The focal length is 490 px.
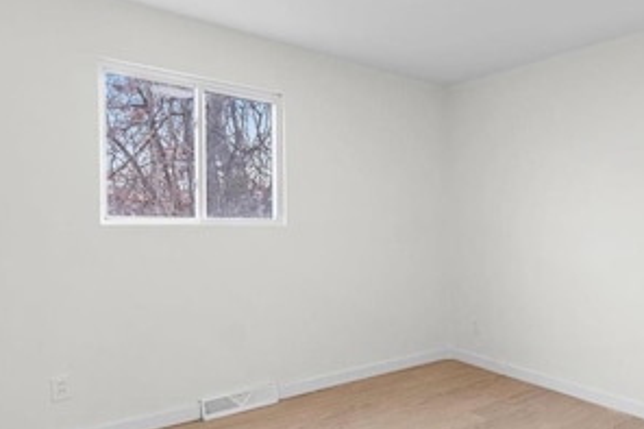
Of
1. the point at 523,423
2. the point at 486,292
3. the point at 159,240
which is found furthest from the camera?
the point at 486,292

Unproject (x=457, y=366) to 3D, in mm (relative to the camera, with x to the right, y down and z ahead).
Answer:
(1236, 1346, 4066)

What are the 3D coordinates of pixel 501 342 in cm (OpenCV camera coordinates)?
(154, 109, 383)

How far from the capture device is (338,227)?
3925mm

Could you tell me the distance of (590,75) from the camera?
124 inches

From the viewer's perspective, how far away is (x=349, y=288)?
3.94 m

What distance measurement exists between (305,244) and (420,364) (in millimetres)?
1521

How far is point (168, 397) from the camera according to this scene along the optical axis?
10.7ft

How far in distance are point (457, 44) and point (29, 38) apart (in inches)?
96.3

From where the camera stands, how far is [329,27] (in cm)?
333

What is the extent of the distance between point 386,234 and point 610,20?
7.45 feet

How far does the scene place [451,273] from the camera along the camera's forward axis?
4393 millimetres

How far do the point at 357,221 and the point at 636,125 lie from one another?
2162 millimetres

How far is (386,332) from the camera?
161 inches

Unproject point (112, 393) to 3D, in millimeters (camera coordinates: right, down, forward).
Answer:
(-1104, 1038, 3125)

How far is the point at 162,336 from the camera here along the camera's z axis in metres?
3.28

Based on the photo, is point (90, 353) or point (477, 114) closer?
point (90, 353)

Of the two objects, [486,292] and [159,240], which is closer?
[159,240]

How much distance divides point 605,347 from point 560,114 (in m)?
1.71

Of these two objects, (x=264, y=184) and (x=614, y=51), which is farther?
(x=264, y=184)

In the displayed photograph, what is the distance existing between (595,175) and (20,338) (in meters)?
3.49

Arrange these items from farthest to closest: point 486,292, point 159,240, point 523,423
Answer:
point 486,292 > point 159,240 > point 523,423

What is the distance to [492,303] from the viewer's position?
393 centimetres
